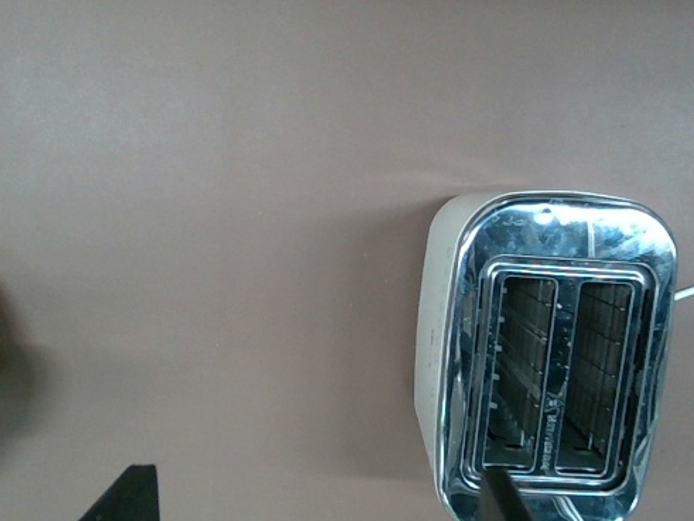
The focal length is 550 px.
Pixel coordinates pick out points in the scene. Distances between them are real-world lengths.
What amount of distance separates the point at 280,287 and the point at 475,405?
0.242 m

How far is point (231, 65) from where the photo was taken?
0.520 metres

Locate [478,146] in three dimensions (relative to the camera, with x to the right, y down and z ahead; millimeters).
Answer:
(126, -109, 524)

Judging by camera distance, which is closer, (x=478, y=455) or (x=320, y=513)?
(x=478, y=455)

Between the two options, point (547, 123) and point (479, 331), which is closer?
point (479, 331)

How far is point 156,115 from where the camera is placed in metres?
0.527

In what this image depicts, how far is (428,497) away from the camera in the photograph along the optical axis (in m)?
0.567

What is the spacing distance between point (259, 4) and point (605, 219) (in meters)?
0.363

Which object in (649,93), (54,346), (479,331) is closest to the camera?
(479,331)

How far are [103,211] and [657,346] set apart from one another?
493 mm

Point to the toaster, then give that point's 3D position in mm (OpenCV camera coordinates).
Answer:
(554, 364), at (143, 72, 368)

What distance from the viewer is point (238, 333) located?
55.0 centimetres

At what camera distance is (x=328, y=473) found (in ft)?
1.857

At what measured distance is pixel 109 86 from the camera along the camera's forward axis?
52.5cm

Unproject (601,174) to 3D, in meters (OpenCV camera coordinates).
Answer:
(0.246, -0.083, 0.524)

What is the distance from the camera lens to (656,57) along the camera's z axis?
20.11 inches

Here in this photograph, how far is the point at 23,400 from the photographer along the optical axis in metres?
0.564

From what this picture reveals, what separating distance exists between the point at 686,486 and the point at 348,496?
14.16 inches
